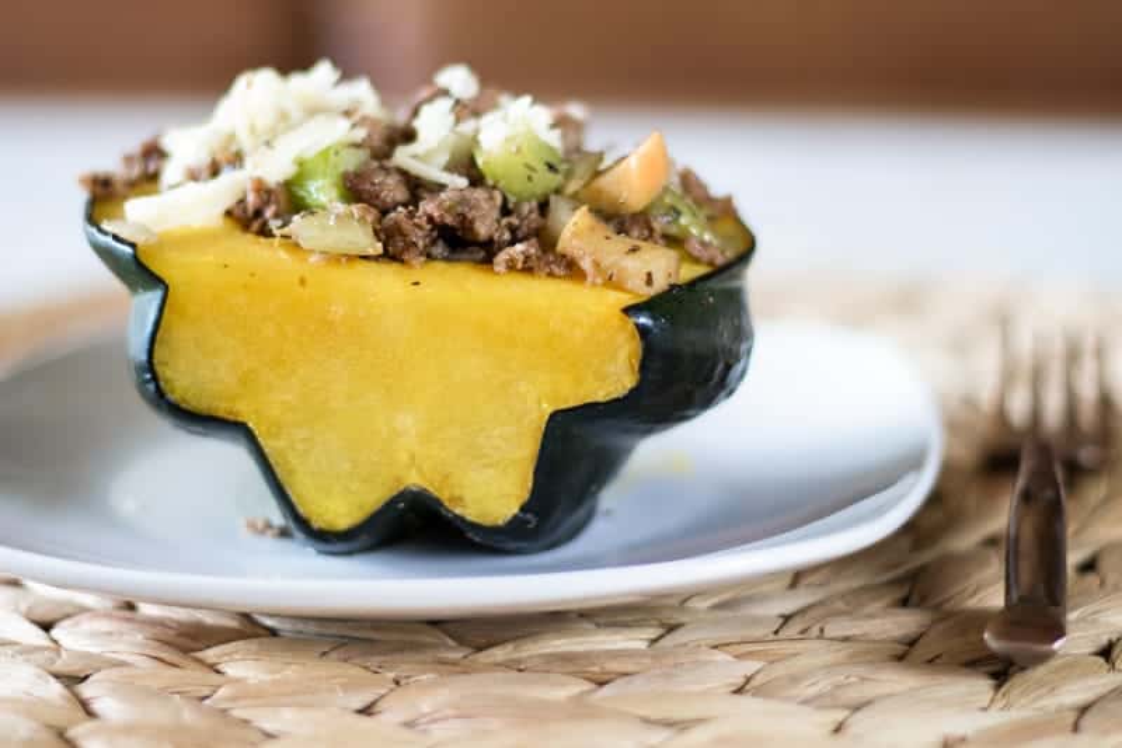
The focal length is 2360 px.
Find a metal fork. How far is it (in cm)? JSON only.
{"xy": [1044, 500], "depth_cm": 51.3}
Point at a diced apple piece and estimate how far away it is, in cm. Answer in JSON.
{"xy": [617, 256], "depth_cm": 48.2}
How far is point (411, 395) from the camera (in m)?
0.487
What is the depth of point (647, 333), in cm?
47.8
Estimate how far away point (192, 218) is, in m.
0.498
